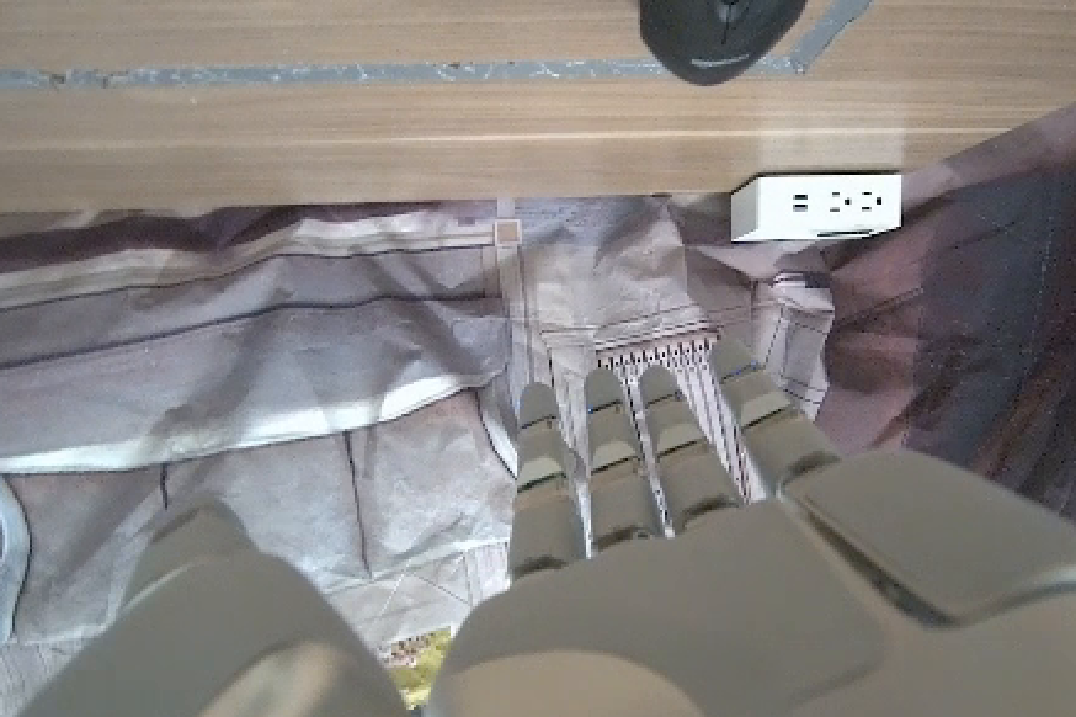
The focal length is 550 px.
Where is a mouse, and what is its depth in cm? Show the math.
Position in the image: (730, 13)
Edge pixels: (641, 23), (794, 23)
Span in the image = 794 - 641 = 153 px
Physical span ~ 5.3 cm
Distance from the camera = focal length * physical span / span in the image = 550 * 5.3 / 153 = 19.1 cm
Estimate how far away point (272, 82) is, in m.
0.286
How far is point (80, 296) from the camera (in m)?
0.510
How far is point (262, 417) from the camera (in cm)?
53.7
